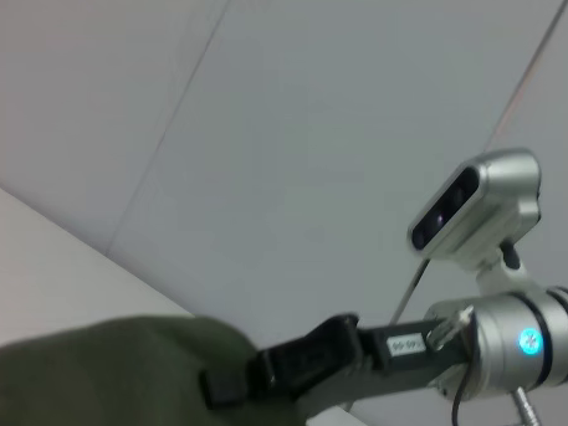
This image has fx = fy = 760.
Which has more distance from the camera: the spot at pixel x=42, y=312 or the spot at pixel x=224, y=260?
The spot at pixel x=224, y=260 sits farther back.
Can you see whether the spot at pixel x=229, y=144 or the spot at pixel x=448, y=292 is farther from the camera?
The spot at pixel x=229, y=144 is the farther one.
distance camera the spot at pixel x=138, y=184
Its depth is about 101.3 cm.
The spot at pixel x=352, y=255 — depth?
Roughly 87.9 cm from the viewpoint.
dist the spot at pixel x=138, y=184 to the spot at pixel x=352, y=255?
Close to 31.7 cm.
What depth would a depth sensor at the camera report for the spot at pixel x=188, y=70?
I'd say 100.5 cm.
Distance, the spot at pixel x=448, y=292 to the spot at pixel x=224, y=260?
~28.1 cm
